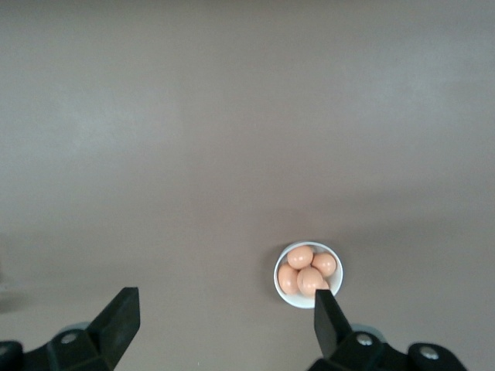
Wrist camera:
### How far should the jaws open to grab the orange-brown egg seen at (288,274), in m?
0.032 meters

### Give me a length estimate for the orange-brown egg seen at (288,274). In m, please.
0.050 meters

